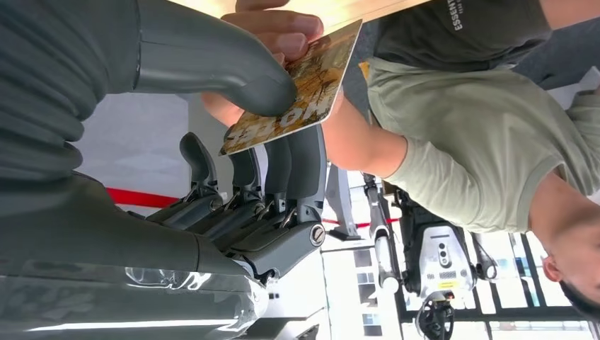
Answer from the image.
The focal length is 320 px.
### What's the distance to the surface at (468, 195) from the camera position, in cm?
About 50.7 centimetres.

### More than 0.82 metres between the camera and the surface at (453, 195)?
No.

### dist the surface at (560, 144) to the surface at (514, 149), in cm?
About 8.2 centimetres.

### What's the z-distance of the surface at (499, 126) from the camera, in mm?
About 528 millimetres.

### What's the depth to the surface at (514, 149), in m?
About 0.521 metres.

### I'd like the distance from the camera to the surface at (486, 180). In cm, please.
About 51.5 centimetres.

